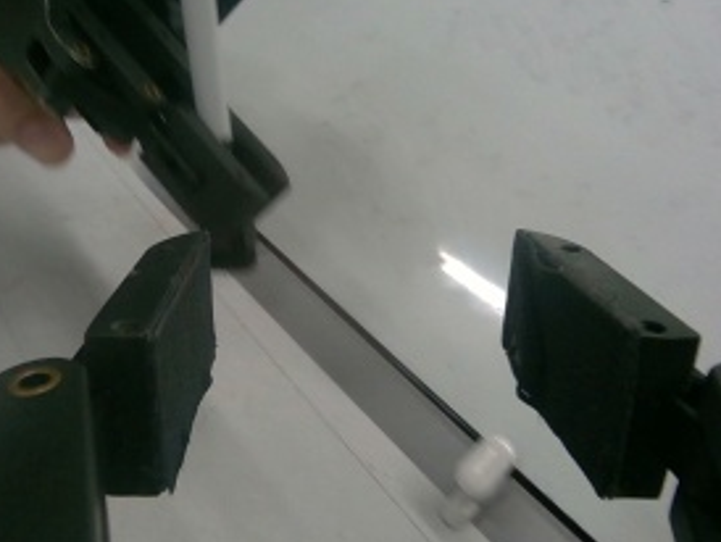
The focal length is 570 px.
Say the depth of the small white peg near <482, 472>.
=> I'd estimate 194 mm.
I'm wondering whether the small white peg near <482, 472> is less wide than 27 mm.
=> Yes.
